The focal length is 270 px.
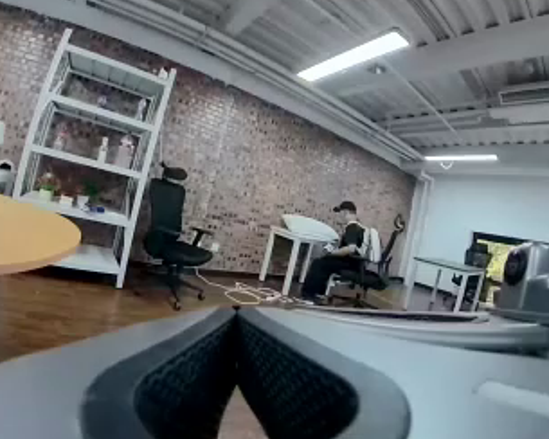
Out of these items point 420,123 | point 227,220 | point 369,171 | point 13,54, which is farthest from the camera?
point 369,171

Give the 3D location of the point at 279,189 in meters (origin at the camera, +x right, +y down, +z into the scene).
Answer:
(0.075, -0.391, 3.596)

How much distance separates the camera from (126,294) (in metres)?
2.028

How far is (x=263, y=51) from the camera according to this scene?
2993mm

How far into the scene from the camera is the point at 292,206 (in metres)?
3.772

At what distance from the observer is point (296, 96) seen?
3274mm

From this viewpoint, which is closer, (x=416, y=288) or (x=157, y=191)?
(x=157, y=191)

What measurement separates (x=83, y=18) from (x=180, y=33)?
1.050 m

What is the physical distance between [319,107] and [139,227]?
9.179 feet

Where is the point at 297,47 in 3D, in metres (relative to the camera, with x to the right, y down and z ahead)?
(0.337, -2.019, 2.825)

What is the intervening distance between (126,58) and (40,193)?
1.629 metres

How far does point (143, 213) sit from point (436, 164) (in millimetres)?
5078

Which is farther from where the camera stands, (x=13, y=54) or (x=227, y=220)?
(x=227, y=220)

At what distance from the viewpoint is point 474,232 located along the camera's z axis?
4.652m

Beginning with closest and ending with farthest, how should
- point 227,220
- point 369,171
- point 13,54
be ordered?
point 13,54
point 227,220
point 369,171

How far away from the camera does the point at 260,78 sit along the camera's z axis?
10.217ft

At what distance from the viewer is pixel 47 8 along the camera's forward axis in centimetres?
155.4

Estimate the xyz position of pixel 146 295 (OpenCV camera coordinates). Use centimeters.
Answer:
(-104.9, 67.8, 212.4)

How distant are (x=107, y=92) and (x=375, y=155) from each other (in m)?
4.331

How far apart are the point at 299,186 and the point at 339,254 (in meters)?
1.197

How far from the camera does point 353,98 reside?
3828mm

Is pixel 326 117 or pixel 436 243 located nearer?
pixel 326 117

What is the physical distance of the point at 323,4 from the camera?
201.2cm
